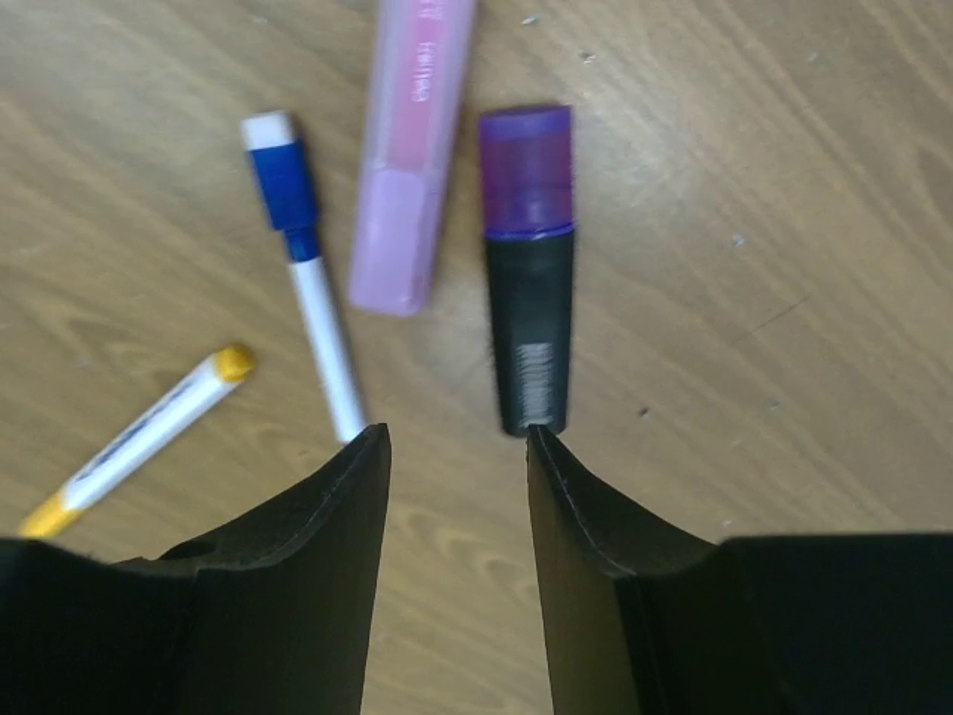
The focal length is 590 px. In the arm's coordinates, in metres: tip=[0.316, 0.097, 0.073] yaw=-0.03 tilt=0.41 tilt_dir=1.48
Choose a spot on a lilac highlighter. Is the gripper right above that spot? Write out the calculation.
Lilac highlighter: at (422, 51)
Going straight down, the gripper lands at: (457, 345)
Offset right in the image ≈ -0.007 m
Offset up in the image ≈ 0.089 m
Image right, in the arm's axes = (cos(yaw), sin(yaw)) = (cos(-0.03), sin(-0.03)) = (1.000, -0.030)
Image up, in the arm's axes = (-sin(yaw), cos(yaw)) = (0.030, 1.000)
Move = offset right × image right + offset up × image up = -0.007 × (1.000, -0.030) + 0.089 × (0.030, 1.000) = (-0.004, 0.089) m
New position = tip + move = (0.316, 0.097) + (-0.004, 0.089) = (0.312, 0.186) m
Length of the move = √((-0.004)² + 0.089²) = 0.089 m
Lined up (within 0.02 m)? 0.089 ≥ 0.02, so no
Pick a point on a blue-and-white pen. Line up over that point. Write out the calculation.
Blue-and-white pen: at (279, 163)
Going straight down, the gripper lands at: (457, 345)
Offset right in the image ≈ -0.047 m
Offset up in the image ≈ 0.063 m
Image right, in the arm's axes = (cos(yaw), sin(yaw)) = (cos(-0.03), sin(-0.03)) = (1.000, -0.030)
Image up, in the arm's axes = (-sin(yaw), cos(yaw)) = (0.030, 1.000)
Move = offset right × image right + offset up × image up = -0.047 × (1.000, -0.030) + 0.063 × (0.030, 1.000) = (-0.045, 0.064) m
New position = tip + move = (0.316, 0.097) + (-0.045, 0.064) = (0.271, 0.161) m
Length of the move = √((-0.045)² + 0.064²) = 0.078 m
Lined up before moving (within 0.02 m)? 0.078 ≥ 0.02, so no
